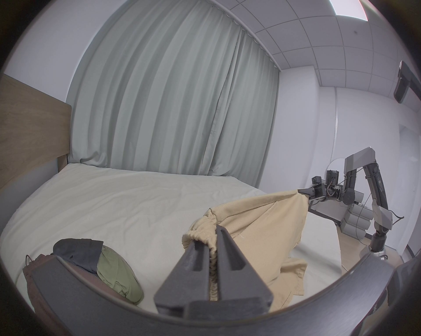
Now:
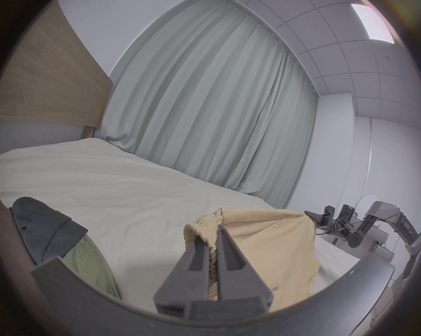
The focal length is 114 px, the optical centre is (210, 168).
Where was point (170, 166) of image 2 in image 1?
[143, 169]
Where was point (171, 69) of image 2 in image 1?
[123, 77]
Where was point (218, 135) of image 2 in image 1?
[180, 130]
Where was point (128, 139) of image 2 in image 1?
[99, 155]
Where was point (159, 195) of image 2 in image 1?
[139, 202]
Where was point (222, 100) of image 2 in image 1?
[179, 95]
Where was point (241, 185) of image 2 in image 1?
[213, 169]
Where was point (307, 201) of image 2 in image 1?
[277, 171]
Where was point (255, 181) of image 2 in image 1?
[225, 163]
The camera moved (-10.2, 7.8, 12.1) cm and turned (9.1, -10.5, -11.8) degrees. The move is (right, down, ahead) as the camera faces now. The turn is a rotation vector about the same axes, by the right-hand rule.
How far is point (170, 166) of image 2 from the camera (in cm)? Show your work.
Same point in image 1: (143, 169)
Lens distortion: too large to triangulate
Estimated depth ≈ 101.2 cm
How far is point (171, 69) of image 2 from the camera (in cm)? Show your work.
Same point in image 1: (123, 77)
Lens distortion: too large to triangulate
Estimated depth ≈ 77.4 cm
